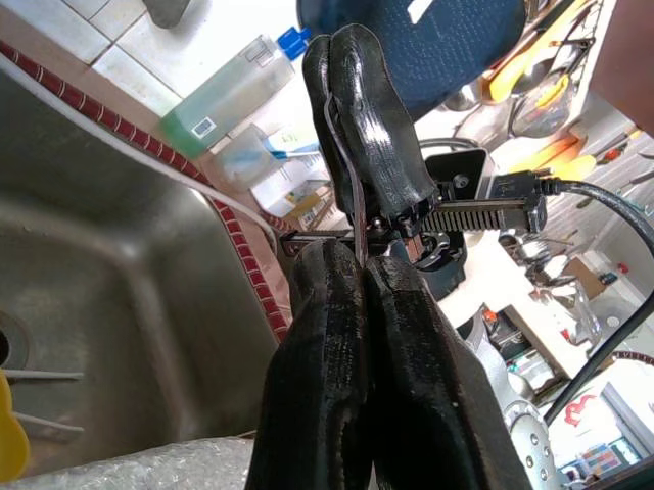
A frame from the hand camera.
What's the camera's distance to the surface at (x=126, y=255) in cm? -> 52.3 cm
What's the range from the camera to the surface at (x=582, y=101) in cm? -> 94.4 cm
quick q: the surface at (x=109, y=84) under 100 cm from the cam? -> yes
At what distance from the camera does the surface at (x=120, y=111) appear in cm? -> 44.0 cm
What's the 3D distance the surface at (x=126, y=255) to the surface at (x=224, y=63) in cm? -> 27.3 cm
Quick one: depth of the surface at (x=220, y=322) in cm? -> 49.9 cm
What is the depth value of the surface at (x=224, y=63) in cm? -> 51.8 cm
